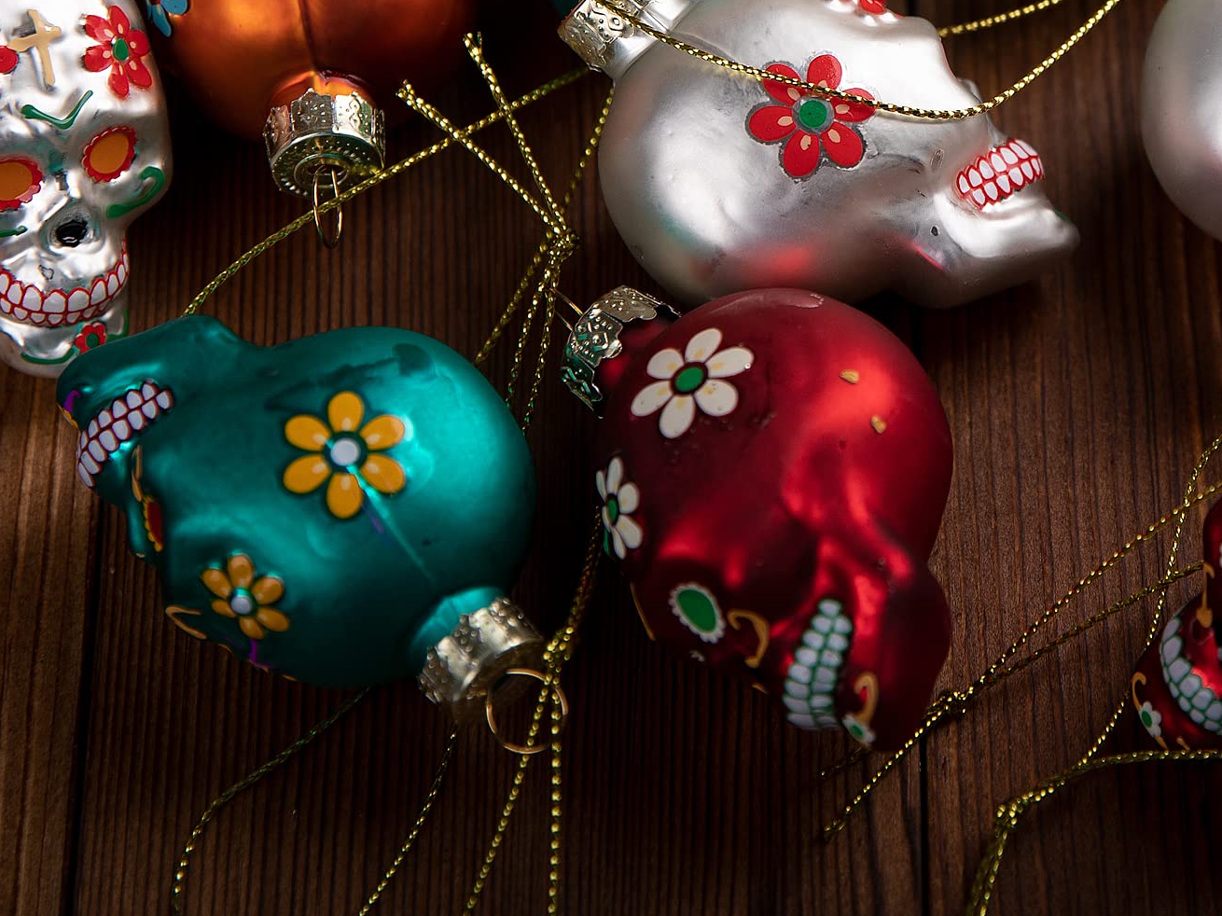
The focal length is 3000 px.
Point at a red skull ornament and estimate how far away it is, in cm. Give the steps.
Location: (775, 494)
Edges: (633, 289), (909, 729)
Span in pixels = sqrt((909 - 633)^2 + (729 - 289)^2) = 519 px
Real span ≈ 5.0 cm
Depth = focal length * real span / span in pixels = 3000 * 5.0 / 519 = 28.9 cm
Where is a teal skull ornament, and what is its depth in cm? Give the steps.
Location: (318, 498)
Edges: (64, 371), (534, 629)
Span in pixels = sqrt((534 - 64)^2 + (629 - 371)^2) = 536 px
Real span ≈ 5.2 cm
Depth = focal length * real span / span in pixels = 3000 * 5.2 / 536 = 29.1 cm
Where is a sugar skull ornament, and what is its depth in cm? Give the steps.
Location: (803, 145)
Edges: (561, 34), (1068, 250)
Span in pixels = sqrt((1068 - 561)^2 + (250 - 34)^2) = 551 px
Real span ≈ 5.7 cm
Depth = focal length * real span / span in pixels = 3000 * 5.7 / 551 = 31.0 cm
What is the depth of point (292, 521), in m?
0.287
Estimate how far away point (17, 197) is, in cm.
31.0
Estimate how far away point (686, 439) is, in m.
0.288
